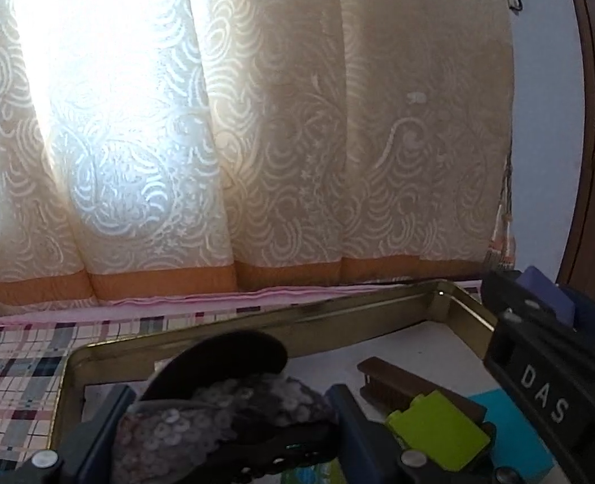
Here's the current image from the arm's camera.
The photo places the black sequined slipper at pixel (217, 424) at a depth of 80 millimeters.
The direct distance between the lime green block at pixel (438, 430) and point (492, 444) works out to 35 millimeters.
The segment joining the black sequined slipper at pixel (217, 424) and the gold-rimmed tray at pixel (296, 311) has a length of 150 millimeters.
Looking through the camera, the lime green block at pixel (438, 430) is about 123 millimeters away.
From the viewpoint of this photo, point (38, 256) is 258 millimeters away.
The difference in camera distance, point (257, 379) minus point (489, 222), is -287 millimeters.
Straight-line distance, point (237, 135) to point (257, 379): 235 millimeters.
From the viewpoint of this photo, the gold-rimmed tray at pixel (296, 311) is 229 millimeters away.
